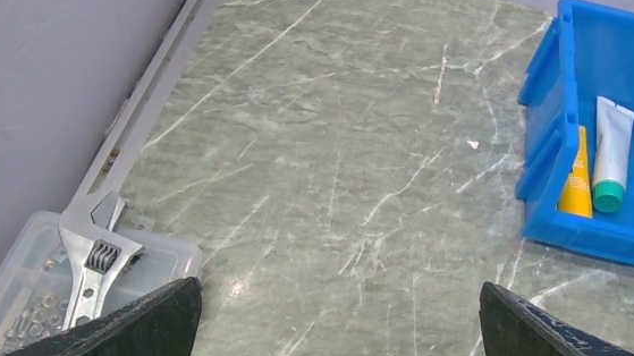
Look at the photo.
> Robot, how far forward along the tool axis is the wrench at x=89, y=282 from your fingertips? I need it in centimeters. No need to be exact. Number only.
11
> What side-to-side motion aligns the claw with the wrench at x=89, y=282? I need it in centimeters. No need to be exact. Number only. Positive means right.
-18
